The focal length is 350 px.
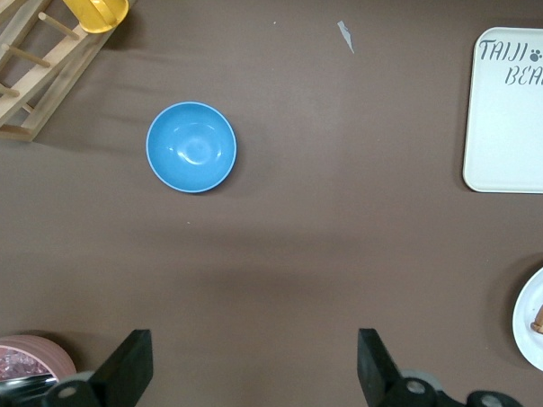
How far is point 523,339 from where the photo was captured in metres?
0.59

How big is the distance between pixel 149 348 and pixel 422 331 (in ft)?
1.92

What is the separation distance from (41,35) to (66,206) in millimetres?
270

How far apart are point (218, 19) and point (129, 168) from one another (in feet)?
0.91

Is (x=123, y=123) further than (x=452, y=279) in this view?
No

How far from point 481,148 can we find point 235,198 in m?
0.42

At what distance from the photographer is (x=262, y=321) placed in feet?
1.99

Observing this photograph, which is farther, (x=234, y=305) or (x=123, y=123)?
(x=234, y=305)

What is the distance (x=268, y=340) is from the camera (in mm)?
610

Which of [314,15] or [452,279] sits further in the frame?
[452,279]

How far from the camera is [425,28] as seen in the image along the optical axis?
0.55 metres

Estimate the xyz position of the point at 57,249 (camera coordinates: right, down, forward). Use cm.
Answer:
(-36.0, 7.7, 58.7)

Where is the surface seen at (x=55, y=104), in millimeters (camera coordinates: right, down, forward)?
(-338, -155, 546)

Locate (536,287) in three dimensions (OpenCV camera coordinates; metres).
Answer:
(0.455, 0.144, 0.584)

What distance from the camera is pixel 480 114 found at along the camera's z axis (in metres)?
0.56

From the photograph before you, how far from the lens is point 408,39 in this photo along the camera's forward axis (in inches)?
21.72

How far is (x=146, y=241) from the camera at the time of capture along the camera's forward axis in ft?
1.93

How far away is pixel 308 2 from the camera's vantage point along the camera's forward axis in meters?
0.54

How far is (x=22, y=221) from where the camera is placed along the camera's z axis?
1.907 ft

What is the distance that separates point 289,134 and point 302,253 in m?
0.20

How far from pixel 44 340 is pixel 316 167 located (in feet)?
1.76
